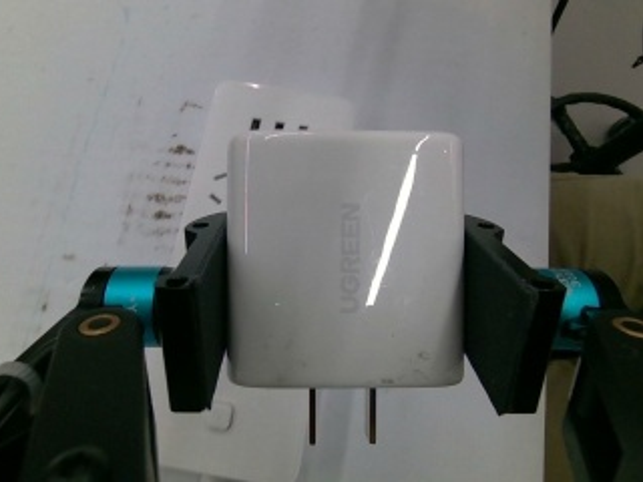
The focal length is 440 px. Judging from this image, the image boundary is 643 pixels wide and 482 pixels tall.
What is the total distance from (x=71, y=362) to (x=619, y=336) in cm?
8.3

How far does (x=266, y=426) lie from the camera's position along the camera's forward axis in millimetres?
207

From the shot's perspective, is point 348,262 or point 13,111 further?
point 13,111

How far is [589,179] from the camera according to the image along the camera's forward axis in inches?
18.20

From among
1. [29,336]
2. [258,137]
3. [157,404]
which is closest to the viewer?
[258,137]

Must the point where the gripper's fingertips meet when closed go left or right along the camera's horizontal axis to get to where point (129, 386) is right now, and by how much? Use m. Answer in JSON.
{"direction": "left", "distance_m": 0.030}

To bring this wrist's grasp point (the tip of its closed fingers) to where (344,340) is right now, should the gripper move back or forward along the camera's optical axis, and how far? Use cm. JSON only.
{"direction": "back", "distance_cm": 1.8}

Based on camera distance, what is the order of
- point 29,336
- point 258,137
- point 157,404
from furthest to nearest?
1. point 29,336
2. point 157,404
3. point 258,137

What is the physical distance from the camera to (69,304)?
0.24m

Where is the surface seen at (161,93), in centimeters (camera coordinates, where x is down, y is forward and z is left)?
(-10.1, 28.9, 10.9)

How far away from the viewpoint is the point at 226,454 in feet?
0.66

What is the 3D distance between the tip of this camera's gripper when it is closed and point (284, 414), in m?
0.13

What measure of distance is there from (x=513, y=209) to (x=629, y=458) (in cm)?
24.4

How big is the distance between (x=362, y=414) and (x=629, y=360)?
0.19 metres

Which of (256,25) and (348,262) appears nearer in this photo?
(348,262)

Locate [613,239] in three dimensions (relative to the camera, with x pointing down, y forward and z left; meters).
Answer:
(-0.001, 0.422, -0.275)

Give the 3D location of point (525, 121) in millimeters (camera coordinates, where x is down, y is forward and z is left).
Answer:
(-81, 301, -138)

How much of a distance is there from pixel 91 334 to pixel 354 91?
0.27m

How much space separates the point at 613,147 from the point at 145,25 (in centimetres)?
98.1

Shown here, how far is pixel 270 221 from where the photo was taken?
9.5cm

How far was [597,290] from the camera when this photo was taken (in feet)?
0.28

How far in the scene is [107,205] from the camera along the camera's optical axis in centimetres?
26.4

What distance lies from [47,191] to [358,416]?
233 mm

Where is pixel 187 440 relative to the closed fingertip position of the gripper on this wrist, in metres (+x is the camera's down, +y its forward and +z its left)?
(0.089, 0.090, 0.068)

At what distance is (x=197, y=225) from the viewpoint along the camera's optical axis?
0.356 feet

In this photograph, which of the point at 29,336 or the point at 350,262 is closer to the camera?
the point at 350,262

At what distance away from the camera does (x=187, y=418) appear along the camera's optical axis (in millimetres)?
205
